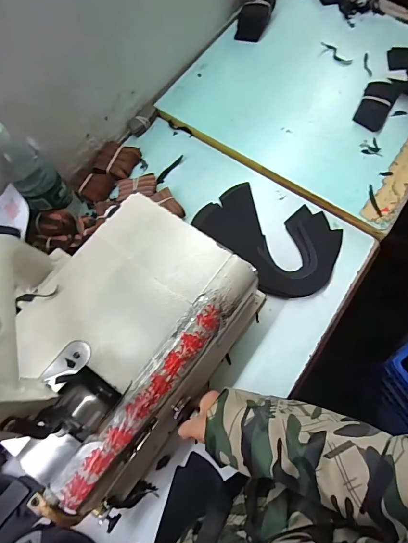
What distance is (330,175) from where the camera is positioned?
0.643 metres

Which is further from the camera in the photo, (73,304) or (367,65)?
(367,65)

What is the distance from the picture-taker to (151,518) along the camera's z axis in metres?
0.481

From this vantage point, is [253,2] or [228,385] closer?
[228,385]

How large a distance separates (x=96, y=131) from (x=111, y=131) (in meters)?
0.034

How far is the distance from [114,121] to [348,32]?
576 mm

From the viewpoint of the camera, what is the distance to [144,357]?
41.8 cm

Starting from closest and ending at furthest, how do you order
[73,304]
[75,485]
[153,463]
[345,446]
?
[345,446] < [75,485] < [73,304] < [153,463]

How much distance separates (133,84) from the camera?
664 mm

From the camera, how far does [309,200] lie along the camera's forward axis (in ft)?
2.068

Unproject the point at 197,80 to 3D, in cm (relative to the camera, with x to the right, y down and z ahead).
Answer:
(-1.3, -42.2, 74.4)

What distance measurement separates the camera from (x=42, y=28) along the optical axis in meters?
0.527

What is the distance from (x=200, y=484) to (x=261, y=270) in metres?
0.338

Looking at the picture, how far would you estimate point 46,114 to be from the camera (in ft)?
1.843

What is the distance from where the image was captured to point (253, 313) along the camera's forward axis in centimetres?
56.3

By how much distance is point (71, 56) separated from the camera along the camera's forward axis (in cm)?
57.0

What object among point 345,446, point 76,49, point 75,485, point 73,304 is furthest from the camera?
point 76,49

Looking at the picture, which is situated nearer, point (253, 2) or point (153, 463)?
point (153, 463)

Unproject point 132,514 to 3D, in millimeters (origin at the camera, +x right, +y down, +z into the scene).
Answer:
(-99, 344, 487)

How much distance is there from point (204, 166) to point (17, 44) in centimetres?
34.2

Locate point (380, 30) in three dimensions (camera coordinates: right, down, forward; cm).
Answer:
(41.0, -56.0, 74.6)

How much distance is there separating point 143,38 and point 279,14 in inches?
13.97

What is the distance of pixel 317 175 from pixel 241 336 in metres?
0.351
